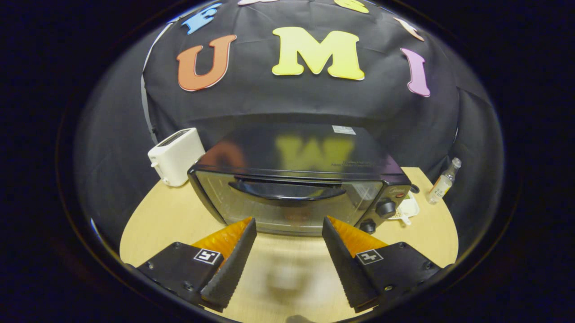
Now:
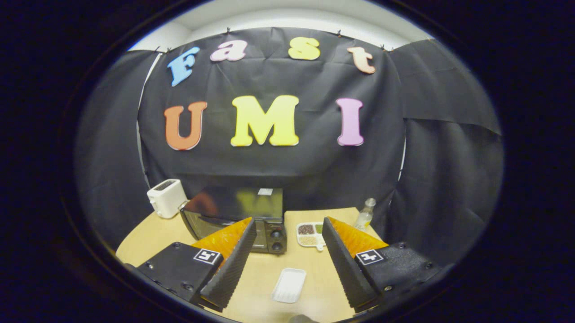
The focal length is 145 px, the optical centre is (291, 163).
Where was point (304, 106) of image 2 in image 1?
[366, 45]
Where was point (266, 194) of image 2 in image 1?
[345, 132]
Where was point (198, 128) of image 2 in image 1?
[223, 61]
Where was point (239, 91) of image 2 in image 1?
[281, 23]
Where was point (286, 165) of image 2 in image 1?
[349, 104]
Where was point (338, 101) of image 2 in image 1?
[402, 49]
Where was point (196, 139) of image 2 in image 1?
[220, 73]
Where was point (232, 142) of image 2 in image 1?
[275, 71]
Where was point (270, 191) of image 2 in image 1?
[350, 129]
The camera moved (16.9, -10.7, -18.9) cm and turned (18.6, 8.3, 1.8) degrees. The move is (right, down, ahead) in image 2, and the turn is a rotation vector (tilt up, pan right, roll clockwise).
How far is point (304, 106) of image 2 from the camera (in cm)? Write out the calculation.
In image 1: (366, 45)
Lens distortion: too large to triangulate
Estimated depth: about 70.5 cm
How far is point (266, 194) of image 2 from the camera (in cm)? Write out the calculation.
In image 1: (345, 132)
Lens distortion: too large to triangulate
Estimated depth: about 52.2 cm
